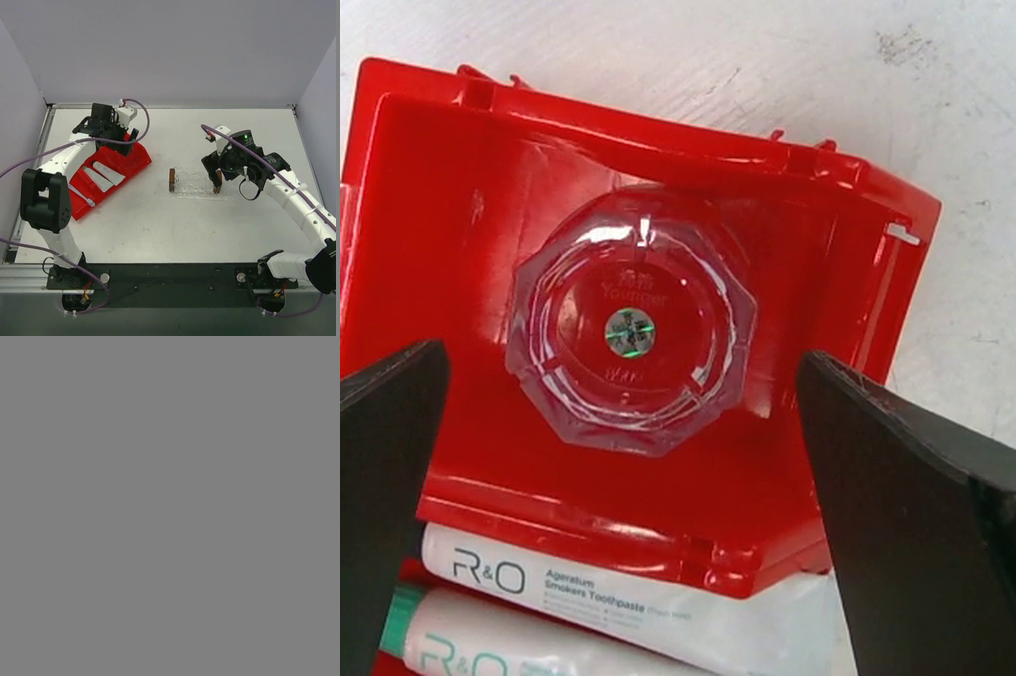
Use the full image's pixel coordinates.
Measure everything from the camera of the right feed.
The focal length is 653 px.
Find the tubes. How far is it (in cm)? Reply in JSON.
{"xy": [613, 606], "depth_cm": 22.7}
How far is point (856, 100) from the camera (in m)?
0.242
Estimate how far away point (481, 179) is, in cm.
25.0
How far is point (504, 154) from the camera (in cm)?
24.8
